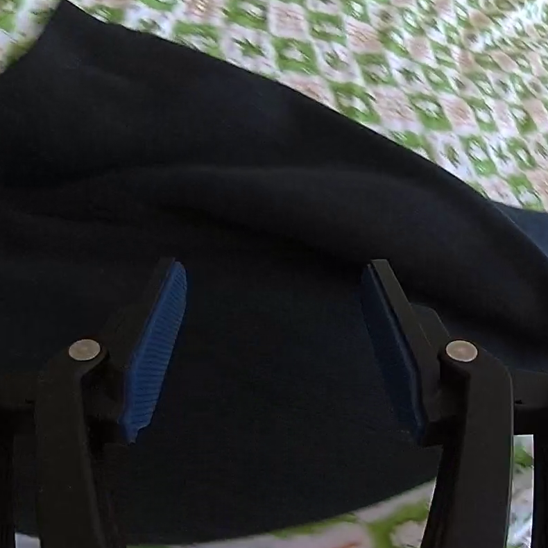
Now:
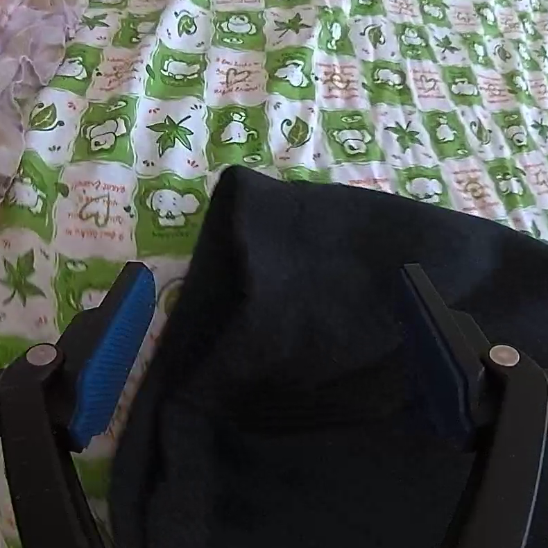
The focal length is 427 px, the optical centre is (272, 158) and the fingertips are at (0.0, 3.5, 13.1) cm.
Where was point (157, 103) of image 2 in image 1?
out of view
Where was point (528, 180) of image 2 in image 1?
[377, 104]
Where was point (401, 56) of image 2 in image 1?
out of view
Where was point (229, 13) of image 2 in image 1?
out of view
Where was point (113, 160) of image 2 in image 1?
out of view
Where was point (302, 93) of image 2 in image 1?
[163, 6]
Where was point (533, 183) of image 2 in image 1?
[382, 108]
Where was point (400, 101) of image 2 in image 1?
[255, 26]
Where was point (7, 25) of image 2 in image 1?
out of view
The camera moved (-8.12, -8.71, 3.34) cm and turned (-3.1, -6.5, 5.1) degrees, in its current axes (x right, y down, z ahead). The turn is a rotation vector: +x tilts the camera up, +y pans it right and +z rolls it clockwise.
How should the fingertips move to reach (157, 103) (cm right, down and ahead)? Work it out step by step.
In image 1: out of view, so can't triangulate
Estimated depth ≈ 24.7 cm
Right of the camera ≈ -6.9 cm
Down from the camera ≈ -3.3 cm
From the fingertips = (right, down, depth) - fingertips = (-6.9, -3.3, 24.7) - (0.0, 3.5, 13.1) = (-6.9, -6.8, 11.6) cm
Between the fingers? no
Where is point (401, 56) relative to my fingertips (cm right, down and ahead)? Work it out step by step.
In image 1: out of view, so can't triangulate
Estimated depth ≈ 33.2 cm
Right of the camera ≈ 10.7 cm
Down from the camera ≈ -8.4 cm
From the fingertips = (right, down, depth) - fingertips = (10.7, -8.4, 33.2) - (0.0, 3.5, 13.1) = (10.7, -11.9, 20.1) cm
Between the fingers? no
